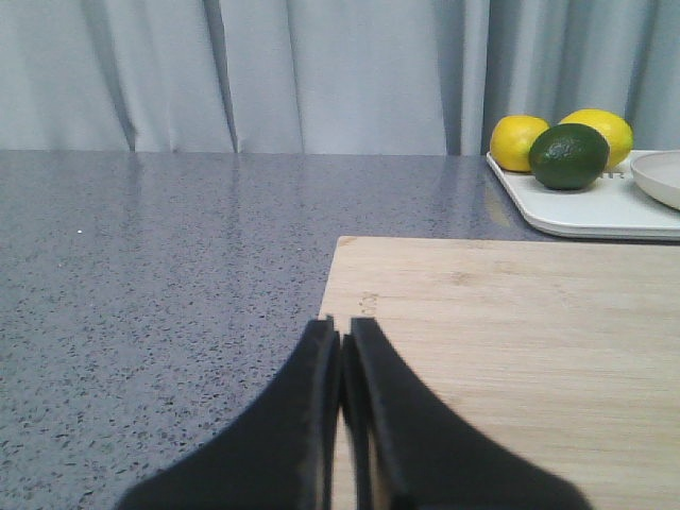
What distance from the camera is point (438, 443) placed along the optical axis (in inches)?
2.72

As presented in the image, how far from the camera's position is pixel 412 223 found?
17.83 inches

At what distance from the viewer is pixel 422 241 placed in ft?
1.225

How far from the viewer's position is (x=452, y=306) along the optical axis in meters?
0.289

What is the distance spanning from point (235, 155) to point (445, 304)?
0.472 metres

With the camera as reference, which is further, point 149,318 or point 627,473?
point 149,318

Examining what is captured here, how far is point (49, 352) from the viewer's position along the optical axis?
0.278 metres

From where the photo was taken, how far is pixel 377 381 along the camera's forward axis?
89 mm

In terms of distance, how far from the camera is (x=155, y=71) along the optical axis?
26.27 inches

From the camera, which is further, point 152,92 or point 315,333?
point 152,92

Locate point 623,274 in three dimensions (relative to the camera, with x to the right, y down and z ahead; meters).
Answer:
(0.174, 0.027, 0.324)

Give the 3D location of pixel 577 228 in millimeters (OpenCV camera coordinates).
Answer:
(184, -2, 409)

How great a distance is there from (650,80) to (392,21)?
1.131 ft

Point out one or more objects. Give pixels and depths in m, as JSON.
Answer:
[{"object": "tray", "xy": [579, 207], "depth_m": 0.479}]

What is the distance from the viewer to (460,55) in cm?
65.4

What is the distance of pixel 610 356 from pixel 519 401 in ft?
0.196

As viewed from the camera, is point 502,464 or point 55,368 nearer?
point 502,464

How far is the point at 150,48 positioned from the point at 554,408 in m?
0.626
